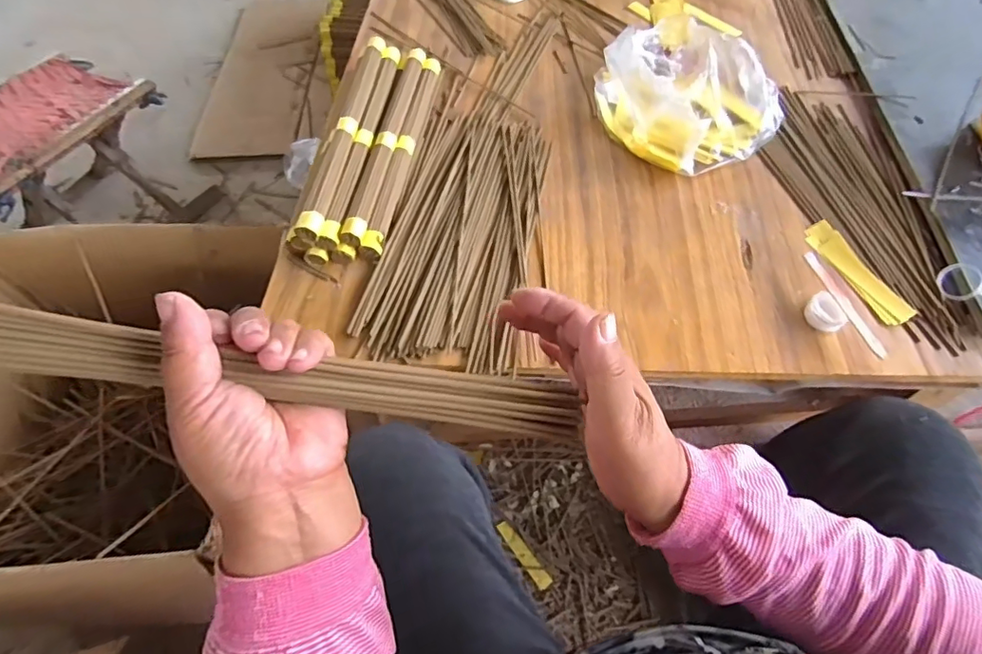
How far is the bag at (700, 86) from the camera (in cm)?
67.7
